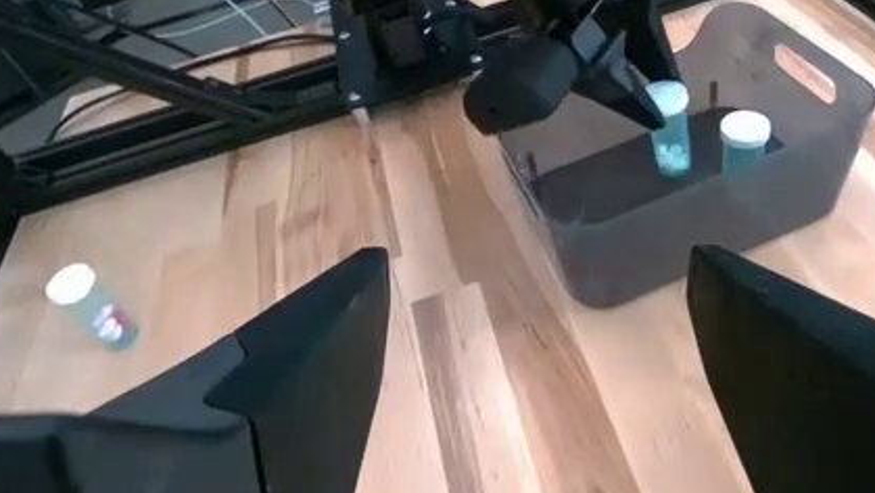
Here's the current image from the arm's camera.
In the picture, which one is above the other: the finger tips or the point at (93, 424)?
In the picture, the finger tips are above the point at (93, 424).
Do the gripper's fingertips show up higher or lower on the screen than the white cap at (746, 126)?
The gripper's fingertips are lower in the photo.
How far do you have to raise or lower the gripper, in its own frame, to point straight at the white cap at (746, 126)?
Move the gripper 6.2 cm down.
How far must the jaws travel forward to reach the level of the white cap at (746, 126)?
26.6 cm in the pointing direction.
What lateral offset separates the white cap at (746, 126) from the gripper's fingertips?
Maybe 13.5 cm right.
